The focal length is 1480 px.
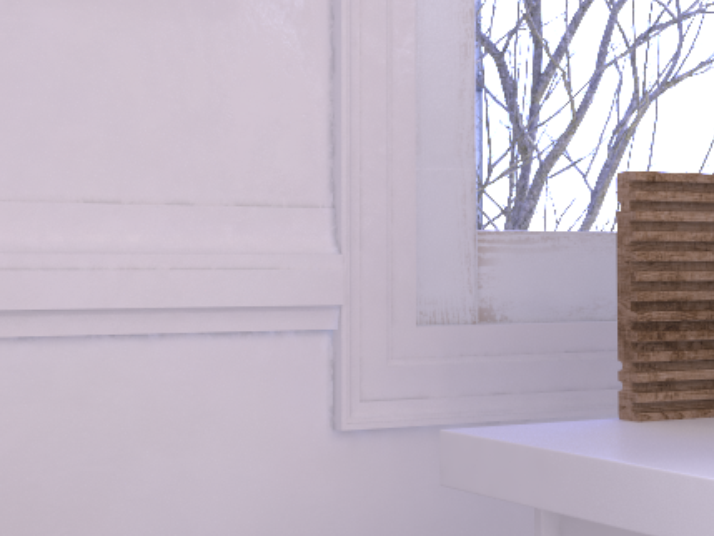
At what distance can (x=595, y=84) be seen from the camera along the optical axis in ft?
12.3

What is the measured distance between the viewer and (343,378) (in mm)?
1587

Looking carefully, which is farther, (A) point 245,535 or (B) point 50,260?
(A) point 245,535

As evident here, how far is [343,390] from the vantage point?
159 centimetres

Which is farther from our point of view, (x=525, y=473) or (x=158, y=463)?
(x=158, y=463)

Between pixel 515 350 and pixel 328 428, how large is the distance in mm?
260

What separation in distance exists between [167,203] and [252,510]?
33 centimetres

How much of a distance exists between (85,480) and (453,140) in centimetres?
59

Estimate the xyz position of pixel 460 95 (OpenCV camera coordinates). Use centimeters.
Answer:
(12, -20, 173)

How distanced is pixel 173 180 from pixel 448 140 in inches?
14.6

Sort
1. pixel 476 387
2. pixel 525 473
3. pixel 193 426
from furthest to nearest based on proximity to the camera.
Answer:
1. pixel 476 387
2. pixel 193 426
3. pixel 525 473

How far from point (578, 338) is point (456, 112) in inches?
12.0

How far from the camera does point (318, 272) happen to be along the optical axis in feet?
5.13

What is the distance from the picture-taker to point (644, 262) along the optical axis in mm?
1423

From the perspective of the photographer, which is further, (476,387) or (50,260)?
(476,387)

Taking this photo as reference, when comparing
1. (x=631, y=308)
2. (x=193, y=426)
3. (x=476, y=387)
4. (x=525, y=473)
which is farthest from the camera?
(x=476, y=387)

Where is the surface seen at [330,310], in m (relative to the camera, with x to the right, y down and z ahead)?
(-0.03, 0.04, 1.58)

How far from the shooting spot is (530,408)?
172 cm

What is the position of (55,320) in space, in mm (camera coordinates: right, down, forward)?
(-293, 51, 1426)

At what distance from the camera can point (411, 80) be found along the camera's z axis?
65.0 inches

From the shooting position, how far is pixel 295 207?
158 cm

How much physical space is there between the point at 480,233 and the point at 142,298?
46cm

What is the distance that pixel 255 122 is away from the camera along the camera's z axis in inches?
61.1
